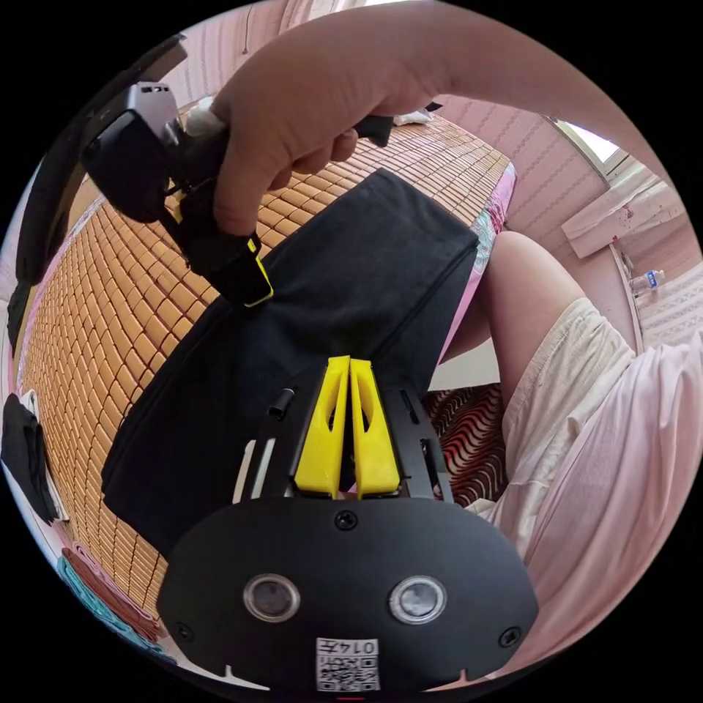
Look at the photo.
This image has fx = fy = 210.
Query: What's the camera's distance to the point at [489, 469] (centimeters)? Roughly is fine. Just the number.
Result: 22
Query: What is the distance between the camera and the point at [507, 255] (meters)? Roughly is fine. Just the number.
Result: 0.27
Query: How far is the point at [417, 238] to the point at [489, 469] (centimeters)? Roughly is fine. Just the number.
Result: 31
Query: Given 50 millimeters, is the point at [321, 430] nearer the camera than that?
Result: Nope
